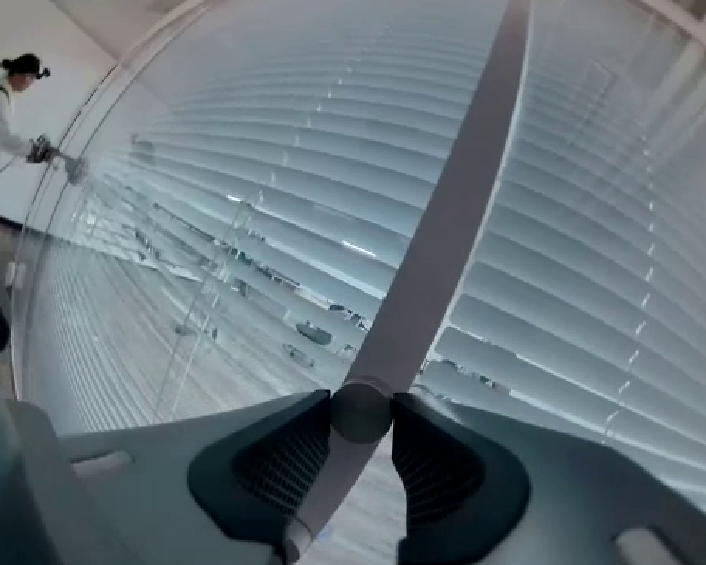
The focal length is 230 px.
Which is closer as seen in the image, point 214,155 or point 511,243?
point 511,243

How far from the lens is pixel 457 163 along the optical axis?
11.1cm

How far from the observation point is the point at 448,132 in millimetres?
182

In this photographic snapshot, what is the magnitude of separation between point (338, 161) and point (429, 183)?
3.49 inches

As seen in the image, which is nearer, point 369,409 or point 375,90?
point 369,409

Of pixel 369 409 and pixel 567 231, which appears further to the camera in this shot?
pixel 567 231

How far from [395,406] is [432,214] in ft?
0.299

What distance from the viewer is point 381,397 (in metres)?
0.094

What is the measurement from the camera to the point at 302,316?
0.184 metres

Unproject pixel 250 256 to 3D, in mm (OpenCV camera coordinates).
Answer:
(-97, -25, 211)

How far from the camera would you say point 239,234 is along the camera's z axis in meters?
0.221

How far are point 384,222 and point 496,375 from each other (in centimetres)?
13.9

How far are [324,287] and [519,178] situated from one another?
7.06 inches

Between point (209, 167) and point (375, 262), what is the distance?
0.252 meters

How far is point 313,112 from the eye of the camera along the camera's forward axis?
233 mm

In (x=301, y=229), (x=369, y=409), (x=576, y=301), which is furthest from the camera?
(x=301, y=229)

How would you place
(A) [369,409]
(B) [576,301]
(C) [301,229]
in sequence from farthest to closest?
(C) [301,229]
(B) [576,301]
(A) [369,409]

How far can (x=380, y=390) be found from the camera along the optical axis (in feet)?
0.311

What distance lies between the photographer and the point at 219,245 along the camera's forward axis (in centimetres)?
22.6

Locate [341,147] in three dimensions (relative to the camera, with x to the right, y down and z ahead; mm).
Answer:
(-12, -131, 210)

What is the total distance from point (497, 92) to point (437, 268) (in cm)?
12.9

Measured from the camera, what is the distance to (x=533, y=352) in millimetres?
133

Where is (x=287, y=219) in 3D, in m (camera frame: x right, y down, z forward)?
(-0.061, -0.058, 0.208)
